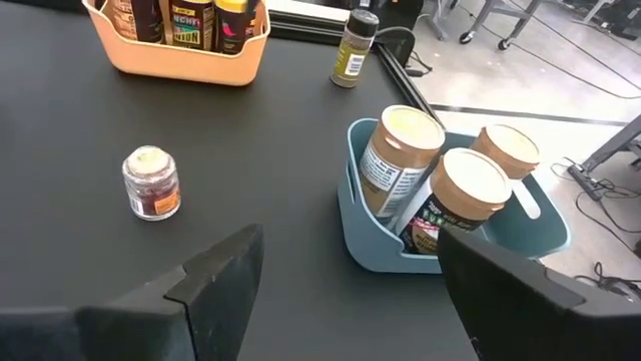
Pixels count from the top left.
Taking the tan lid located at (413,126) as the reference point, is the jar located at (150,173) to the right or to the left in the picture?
left
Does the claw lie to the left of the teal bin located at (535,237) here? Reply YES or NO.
YES
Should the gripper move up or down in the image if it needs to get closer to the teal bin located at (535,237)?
down
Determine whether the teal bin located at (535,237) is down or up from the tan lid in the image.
down
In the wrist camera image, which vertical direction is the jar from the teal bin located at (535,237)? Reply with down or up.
up
